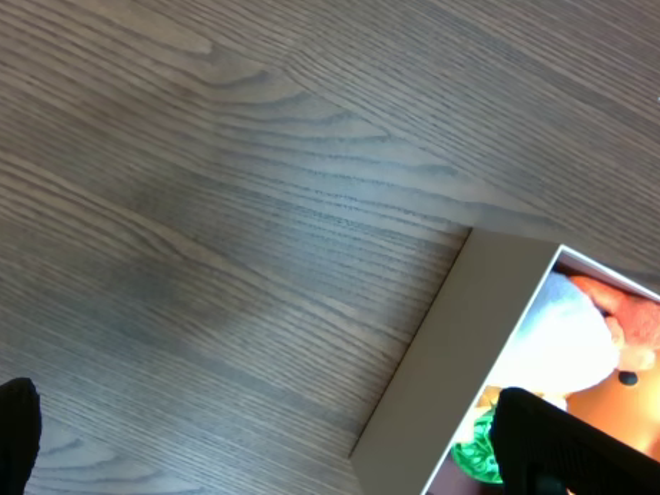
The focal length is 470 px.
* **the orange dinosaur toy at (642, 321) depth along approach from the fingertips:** 0.139 m
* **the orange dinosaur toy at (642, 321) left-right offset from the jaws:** right: 0.207 m
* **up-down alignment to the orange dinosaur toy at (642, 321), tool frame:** down: 0.081 m
